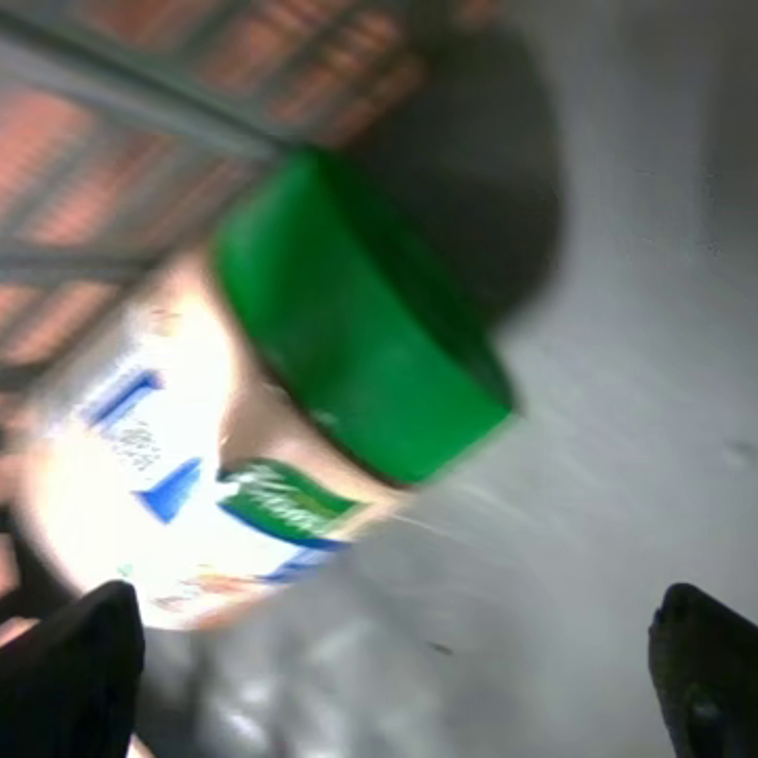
Question: Tell me how much farther the gripper must advance to line up with the green cap at (367, 316). Use a full sentence.
Answer: Counting only the direction the gripper points, the green cap at (367, 316) is ahead of the jaw tips by 30 mm.

Question: alignment move for the bottle at (238, 422)? Use a full sentence.
Answer: You point straight at the bottle at (238, 422) after moving 24 mm to the left and 17 mm up.

Question: 10 mm forward along the gripper axis — would that still leave it short of the bottle at (238, 422)? (yes/no)
Answer: Yes.

Question: Need to align with the green cap at (367, 316): what's my horizontal and vertical correction? Use a full sentence.
Answer: For a straight-on approach to the green cap at (367, 316), shift the end effector 3 mm to the left and 34 mm up.

